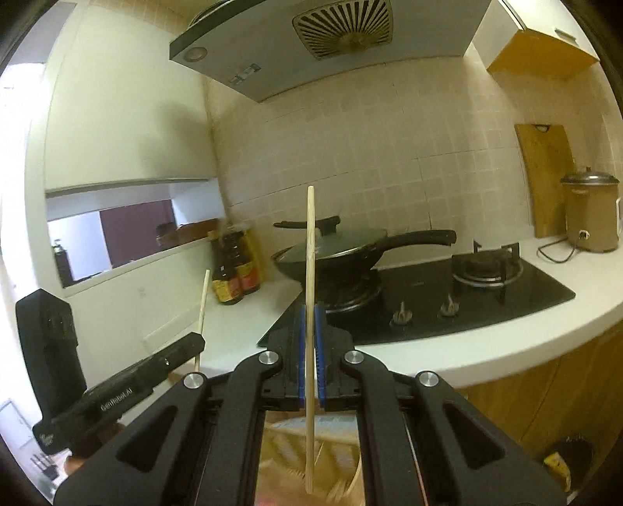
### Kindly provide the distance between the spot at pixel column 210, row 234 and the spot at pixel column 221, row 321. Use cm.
31.2 centimeters

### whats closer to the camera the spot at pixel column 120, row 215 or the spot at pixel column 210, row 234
the spot at pixel column 210, row 234

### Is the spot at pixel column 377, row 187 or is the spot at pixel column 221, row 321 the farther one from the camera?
the spot at pixel column 377, row 187

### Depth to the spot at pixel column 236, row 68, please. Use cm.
57.7 centimeters

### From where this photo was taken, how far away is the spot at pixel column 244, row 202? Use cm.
99.9 centimeters

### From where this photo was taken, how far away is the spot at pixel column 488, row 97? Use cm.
58.1 centimeters

